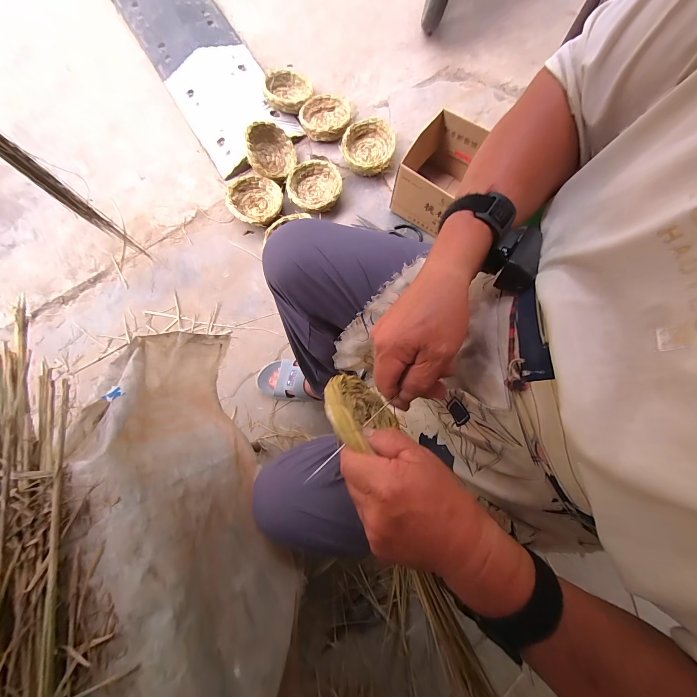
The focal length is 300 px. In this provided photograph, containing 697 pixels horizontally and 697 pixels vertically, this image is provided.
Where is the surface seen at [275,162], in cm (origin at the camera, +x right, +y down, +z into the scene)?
(-25.2, -64.5, 102.6)

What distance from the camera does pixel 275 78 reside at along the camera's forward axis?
108.5cm

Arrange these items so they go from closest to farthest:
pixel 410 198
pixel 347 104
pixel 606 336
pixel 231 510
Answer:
pixel 606 336 < pixel 231 510 < pixel 410 198 < pixel 347 104

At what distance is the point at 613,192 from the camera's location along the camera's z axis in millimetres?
230

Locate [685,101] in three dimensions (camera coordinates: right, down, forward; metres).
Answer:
(0.228, -0.167, 0.200)

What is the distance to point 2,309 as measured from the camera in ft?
3.162

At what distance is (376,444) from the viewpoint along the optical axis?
260 millimetres

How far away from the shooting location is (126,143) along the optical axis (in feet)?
3.696

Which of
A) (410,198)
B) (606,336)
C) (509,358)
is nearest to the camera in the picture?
(606,336)

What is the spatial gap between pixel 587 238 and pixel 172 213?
47.13 inches

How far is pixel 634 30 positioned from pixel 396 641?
3.573 feet

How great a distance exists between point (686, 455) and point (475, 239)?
20.4 cm

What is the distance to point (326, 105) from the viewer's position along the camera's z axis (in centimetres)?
107.0

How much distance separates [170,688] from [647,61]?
668 mm

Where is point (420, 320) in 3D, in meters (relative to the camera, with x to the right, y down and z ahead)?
(0.061, -0.024, 0.250)

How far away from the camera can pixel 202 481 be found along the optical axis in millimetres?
411

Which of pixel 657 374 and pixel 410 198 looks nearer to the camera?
pixel 657 374

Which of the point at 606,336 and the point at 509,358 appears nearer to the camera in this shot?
the point at 606,336

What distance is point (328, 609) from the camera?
72.4cm

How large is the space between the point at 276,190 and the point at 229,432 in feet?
2.688

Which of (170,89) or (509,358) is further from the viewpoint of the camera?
(170,89)

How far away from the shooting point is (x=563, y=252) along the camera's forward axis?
0.257 m

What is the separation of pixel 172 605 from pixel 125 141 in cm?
150.3
